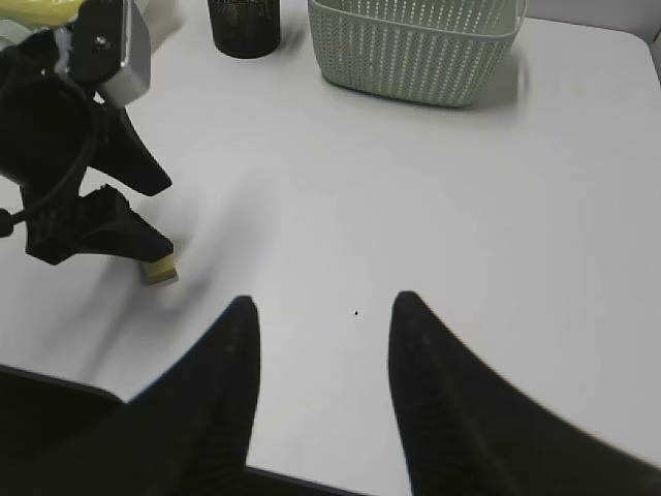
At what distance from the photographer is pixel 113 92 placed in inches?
10.07

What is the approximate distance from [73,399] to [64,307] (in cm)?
7.0

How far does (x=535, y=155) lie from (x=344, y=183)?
18.2 cm

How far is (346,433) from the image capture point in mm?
316

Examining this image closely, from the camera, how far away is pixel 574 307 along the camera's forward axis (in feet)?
1.231

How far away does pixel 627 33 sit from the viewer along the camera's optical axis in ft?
1.970

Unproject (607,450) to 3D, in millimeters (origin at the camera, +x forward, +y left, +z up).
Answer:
(65, -35, -28)

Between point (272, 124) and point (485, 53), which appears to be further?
point (272, 124)

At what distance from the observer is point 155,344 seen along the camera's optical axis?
348 mm

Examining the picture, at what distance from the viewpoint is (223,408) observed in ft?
0.264

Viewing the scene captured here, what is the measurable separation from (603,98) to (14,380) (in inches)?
22.50

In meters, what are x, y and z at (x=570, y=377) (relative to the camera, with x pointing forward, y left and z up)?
(0.343, -0.159, -0.100)

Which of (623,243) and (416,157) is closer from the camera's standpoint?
(623,243)

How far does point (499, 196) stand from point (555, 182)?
5.6cm

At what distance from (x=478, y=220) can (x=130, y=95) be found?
0.284m

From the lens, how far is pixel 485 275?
39.0cm

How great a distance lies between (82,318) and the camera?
0.358 metres

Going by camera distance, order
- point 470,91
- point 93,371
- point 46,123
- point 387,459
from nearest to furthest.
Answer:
point 46,123 < point 387,459 < point 93,371 < point 470,91

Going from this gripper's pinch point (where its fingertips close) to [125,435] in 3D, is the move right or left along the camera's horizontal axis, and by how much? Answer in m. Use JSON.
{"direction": "left", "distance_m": 0.026}

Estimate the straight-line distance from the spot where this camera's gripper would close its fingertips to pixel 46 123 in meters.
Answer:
0.208

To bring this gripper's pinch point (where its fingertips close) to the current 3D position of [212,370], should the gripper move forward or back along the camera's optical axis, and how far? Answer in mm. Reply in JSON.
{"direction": "back", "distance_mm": 37}

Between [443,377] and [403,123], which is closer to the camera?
[443,377]

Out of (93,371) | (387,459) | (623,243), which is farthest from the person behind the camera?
(623,243)

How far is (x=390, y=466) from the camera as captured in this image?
1.003 feet

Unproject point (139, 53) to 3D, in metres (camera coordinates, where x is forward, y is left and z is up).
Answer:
(0.264, 0.100, 0.091)

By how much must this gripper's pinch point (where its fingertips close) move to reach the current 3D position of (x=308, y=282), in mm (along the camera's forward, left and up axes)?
(260, 17, -15)

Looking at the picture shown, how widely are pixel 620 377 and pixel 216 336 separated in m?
0.338
